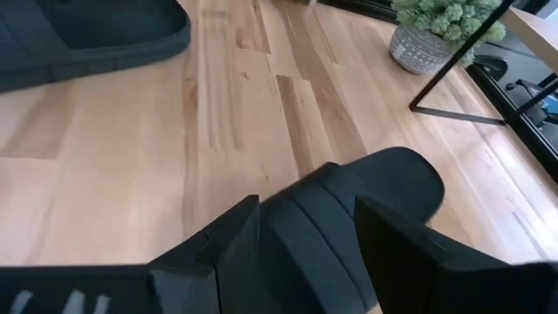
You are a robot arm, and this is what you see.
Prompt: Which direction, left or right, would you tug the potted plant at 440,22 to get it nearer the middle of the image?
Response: left

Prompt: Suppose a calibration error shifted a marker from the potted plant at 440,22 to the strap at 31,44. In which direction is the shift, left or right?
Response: left

